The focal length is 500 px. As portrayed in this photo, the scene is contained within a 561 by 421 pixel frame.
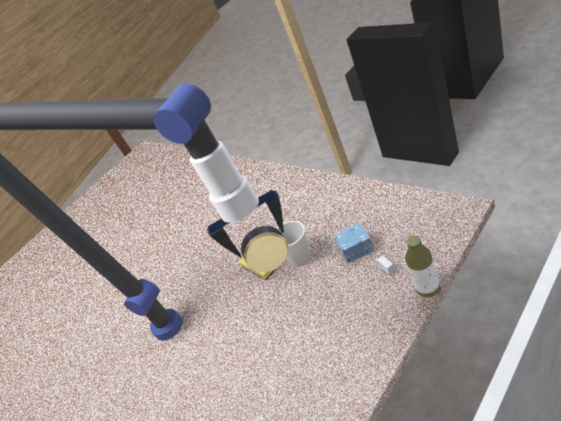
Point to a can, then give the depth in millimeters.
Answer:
(264, 249), 902 millimeters

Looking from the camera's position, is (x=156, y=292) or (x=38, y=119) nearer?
(x=38, y=119)

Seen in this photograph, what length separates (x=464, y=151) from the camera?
2.66 metres

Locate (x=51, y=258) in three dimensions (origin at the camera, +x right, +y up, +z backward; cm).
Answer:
(-85.2, -17.8, -184.8)

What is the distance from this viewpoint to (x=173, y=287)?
4.819 ft

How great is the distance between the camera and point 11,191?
1.05m

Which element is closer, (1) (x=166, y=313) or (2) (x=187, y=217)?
(1) (x=166, y=313)

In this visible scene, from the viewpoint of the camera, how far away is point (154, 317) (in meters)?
1.28

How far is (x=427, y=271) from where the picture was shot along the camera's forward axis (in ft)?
3.49

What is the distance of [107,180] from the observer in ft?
7.03

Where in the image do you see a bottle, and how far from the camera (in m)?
(422, 267), 1.054 m

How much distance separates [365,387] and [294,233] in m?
0.47

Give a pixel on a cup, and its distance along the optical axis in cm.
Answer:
(300, 247), 128.6 cm

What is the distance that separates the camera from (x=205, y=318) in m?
1.33

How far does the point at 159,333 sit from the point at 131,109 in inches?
28.29

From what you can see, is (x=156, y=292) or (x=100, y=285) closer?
(x=156, y=292)

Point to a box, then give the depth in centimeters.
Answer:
(354, 242), 125.5 centimeters

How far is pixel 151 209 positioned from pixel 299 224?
29.09 inches

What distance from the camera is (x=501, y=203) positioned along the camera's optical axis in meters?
2.31

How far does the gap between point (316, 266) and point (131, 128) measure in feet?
2.22

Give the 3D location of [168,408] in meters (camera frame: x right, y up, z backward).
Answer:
(-0.261, -0.462, -1.163)
